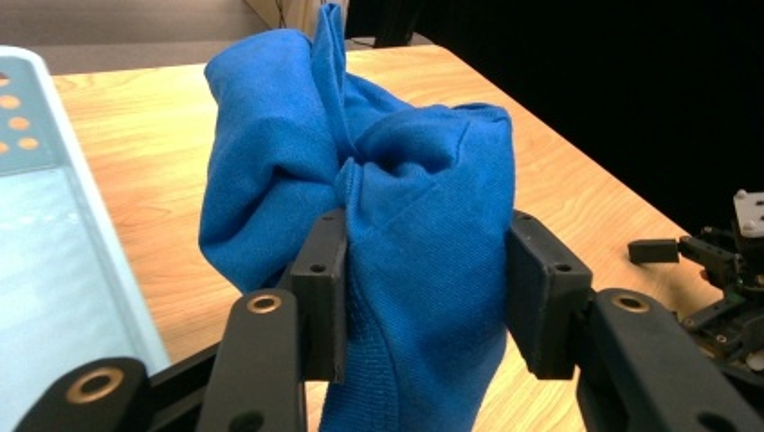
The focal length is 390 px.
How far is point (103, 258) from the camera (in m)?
0.21
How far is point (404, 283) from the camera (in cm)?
8.1
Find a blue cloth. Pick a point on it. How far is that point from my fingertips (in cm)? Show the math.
Where the fingertips would meet: at (415, 242), depth: about 11.4 cm
Blue cloth: at (404, 224), depth: about 8.1 cm
Forward = object depth - fingertip depth = 8.1 - 11.4 = -3.3 cm
Right of the fingertips: about -0.5 cm
Down from the fingertips: about -0.6 cm
Total distance = sqrt(forward^2 + right^2 + down^2) = sqrt((-3.3)^2 + (-0.5)^2 + (-0.6)^2) = 3.4 cm
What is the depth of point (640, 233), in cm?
43.5
